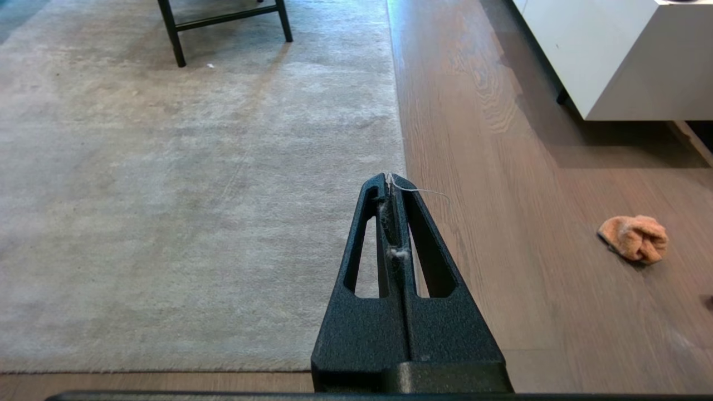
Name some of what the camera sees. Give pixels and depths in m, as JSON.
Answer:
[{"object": "cloth", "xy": [635, 238], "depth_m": 0.793}]

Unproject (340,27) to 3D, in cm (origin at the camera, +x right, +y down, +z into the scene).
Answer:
(-6.8, -72.4, 143.2)

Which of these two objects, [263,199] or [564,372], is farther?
[263,199]

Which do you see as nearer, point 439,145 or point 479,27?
point 439,145

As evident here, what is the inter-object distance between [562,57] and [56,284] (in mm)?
1417

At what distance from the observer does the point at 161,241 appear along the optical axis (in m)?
0.84

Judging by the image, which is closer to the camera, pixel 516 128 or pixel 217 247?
pixel 217 247

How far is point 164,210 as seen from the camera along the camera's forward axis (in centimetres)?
89.0

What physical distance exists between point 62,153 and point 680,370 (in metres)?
1.53

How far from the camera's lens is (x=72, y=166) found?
969 mm

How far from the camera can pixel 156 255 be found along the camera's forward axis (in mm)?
817

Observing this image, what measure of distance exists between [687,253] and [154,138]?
1.40 m

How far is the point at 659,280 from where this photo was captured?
0.80 meters

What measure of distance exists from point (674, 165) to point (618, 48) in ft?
1.40

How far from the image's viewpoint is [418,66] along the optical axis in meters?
1.28

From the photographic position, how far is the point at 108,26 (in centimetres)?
140.9

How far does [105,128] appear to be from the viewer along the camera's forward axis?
1060mm

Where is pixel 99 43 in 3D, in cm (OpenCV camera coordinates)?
(-95.9, -61.9, 133.7)
